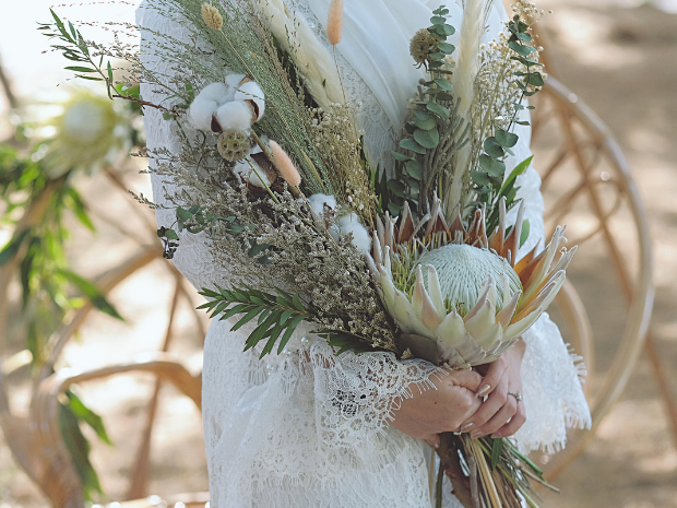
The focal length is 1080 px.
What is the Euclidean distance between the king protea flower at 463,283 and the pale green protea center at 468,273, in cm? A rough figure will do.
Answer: 1 cm
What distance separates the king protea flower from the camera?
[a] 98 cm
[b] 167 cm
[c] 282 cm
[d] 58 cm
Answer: a
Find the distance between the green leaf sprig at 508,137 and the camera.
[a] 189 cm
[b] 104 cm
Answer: b
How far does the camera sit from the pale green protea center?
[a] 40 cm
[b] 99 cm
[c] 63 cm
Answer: b
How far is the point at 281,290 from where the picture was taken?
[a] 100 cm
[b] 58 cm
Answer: a
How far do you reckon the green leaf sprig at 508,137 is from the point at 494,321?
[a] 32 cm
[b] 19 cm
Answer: b
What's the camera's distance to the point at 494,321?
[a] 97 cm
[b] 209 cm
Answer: a
